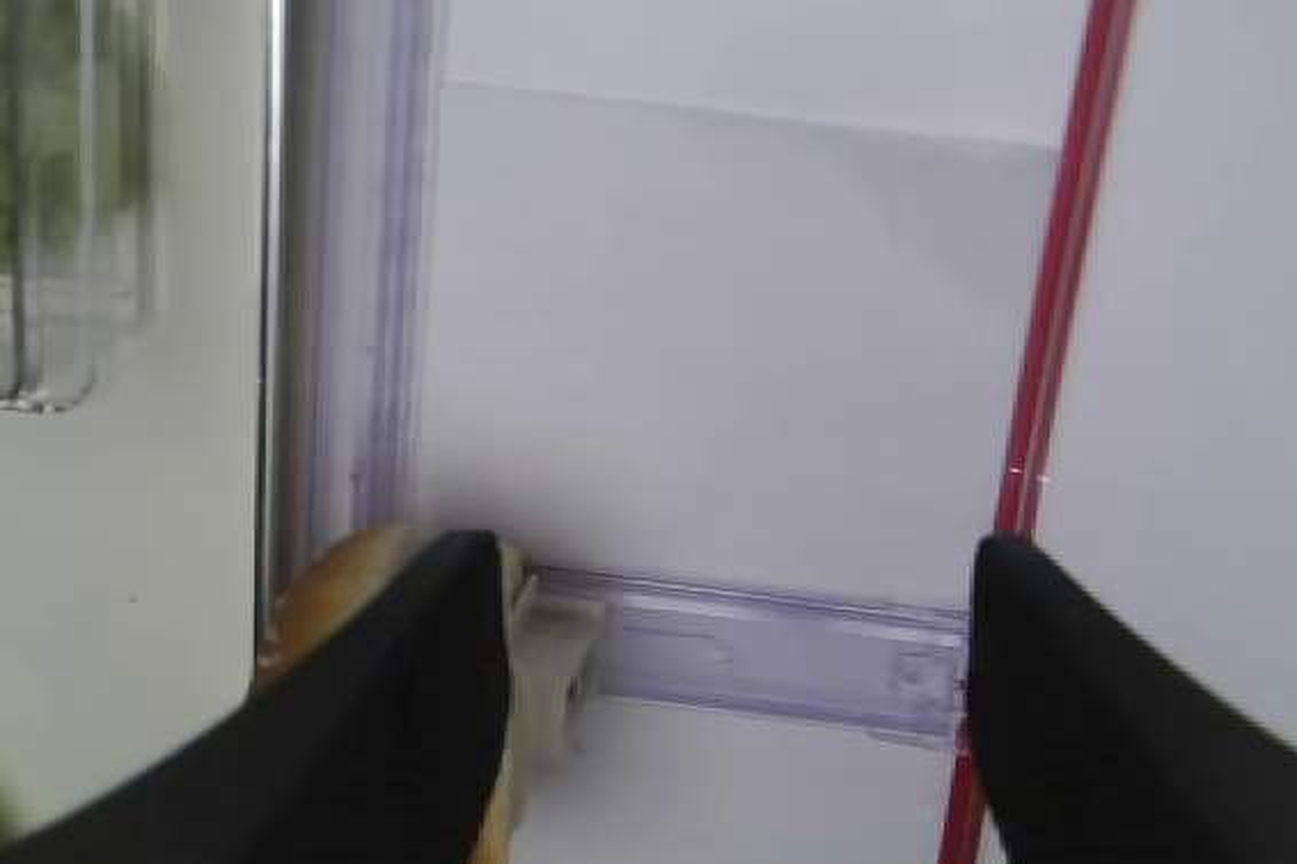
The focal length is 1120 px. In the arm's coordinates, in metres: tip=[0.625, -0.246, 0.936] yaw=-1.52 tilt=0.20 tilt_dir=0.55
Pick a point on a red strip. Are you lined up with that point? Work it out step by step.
Red strip: at (1078, 257)
Spot straight below the gripper: (797, 313)
Offset right in the picture ≈ 0.069 m
Offset up in the picture ≈ 0.016 m
Picture right, in the arm's axes = (cos(yaw), sin(yaw)) = (cos(-1.52), sin(-1.52)) = (0.051, -0.999)
Picture up, in the arm's axes = (-sin(yaw), cos(yaw)) = (0.999, 0.051)
Move = offset right × picture right + offset up × picture up = 0.069 × (0.051, -0.999) + 0.016 × (0.999, 0.051) = (0.020, -0.068) m
Target = tip + move = (0.625, -0.246) + (0.020, -0.068) = (0.645, -0.314) m
Distance to move = √(0.020² + (-0.068)²) = 0.071 m
Lined up (within 0.02 m)? 0.071 ≥ 0.02, so no
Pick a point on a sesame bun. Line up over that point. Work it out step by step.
Sesame bun: at (347, 587)
Spot straight below the gripper: (797, 313)
Offset right in the picture ≈ -0.091 m
Offset up in the picture ≈ -0.048 m
Picture right, in the arm's axes = (cos(yaw), sin(yaw)) = (cos(-1.52), sin(-1.52)) = (0.051, -0.999)
Picture up, in the arm's axes = (-sin(yaw), cos(yaw)) = (0.999, 0.051)
Move = offset right × picture right + offset up × picture up = -0.091 × (0.051, -0.999) + (-0.048) × (0.999, 0.051) = (-0.053, 0.088) m
Target = tip + move = (0.625, -0.246) + (-0.053, 0.088) = (0.572, -0.158) m
Distance to move = √((-0.053)² + 0.088²) = 0.103 m
Lined up already (within 0.02 m)? 0.103 ≥ 0.02, so no
